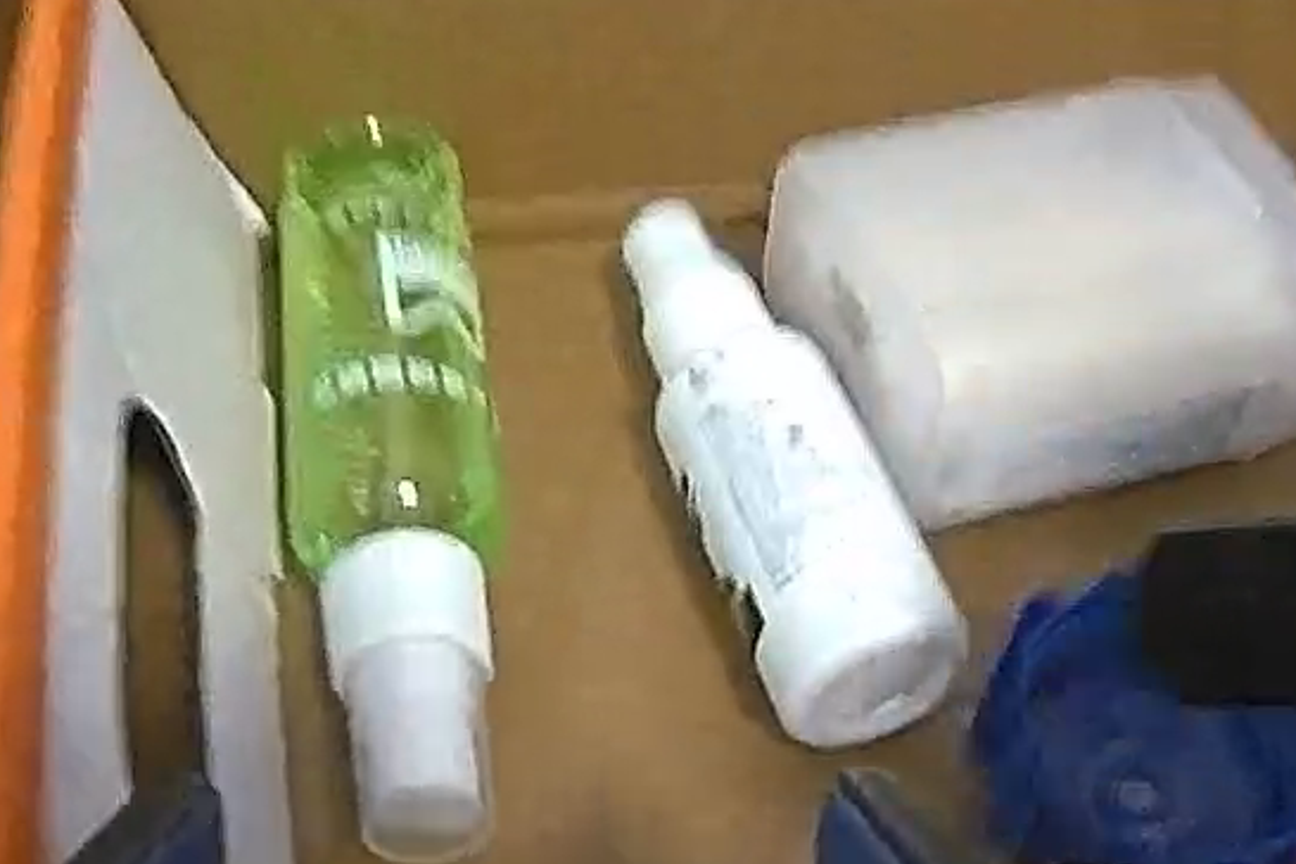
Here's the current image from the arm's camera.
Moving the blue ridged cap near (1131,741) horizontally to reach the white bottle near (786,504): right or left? Left.
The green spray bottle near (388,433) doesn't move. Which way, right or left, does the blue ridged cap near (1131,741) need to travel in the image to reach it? Left.
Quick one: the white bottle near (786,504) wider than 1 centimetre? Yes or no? Yes.
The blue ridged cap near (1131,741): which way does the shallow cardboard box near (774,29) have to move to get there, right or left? Right.
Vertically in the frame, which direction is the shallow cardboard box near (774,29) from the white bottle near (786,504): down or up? Up.
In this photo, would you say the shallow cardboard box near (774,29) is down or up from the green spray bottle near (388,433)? Up.
